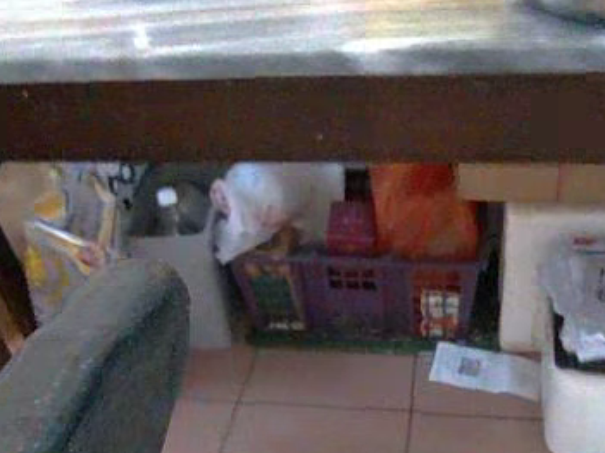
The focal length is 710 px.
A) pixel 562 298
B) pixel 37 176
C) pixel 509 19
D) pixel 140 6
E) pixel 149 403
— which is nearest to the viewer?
pixel 149 403

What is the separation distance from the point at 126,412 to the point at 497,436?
1043 mm

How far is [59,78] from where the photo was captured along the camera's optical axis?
0.468 meters

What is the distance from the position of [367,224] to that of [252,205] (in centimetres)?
18.4

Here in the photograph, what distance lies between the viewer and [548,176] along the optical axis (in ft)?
3.136

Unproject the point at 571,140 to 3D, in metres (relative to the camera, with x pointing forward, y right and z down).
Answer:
(0.443, 0.175, -0.056)

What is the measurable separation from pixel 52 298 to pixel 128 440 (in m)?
1.012

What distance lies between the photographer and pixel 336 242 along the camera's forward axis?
1.120 meters

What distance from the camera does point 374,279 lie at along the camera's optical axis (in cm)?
112.8

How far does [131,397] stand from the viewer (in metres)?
0.079

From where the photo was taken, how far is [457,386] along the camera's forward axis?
1.118 metres

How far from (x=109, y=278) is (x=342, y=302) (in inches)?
42.92

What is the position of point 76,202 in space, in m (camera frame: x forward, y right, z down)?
(1.092, -0.337, -0.035)

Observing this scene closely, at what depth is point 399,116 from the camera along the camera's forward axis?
1.512ft

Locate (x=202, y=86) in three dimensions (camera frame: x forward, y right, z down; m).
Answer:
(0.457, -0.062, -0.088)

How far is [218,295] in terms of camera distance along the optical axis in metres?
1.188

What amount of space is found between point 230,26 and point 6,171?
32.78 inches

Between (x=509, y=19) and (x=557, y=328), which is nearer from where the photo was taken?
(x=509, y=19)

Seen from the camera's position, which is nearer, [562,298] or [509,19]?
[509,19]

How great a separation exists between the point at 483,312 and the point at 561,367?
335 mm

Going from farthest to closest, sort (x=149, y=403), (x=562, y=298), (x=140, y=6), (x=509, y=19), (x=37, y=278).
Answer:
1. (x=37, y=278)
2. (x=562, y=298)
3. (x=140, y=6)
4. (x=509, y=19)
5. (x=149, y=403)

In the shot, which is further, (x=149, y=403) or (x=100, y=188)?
(x=100, y=188)

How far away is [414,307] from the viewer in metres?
1.149
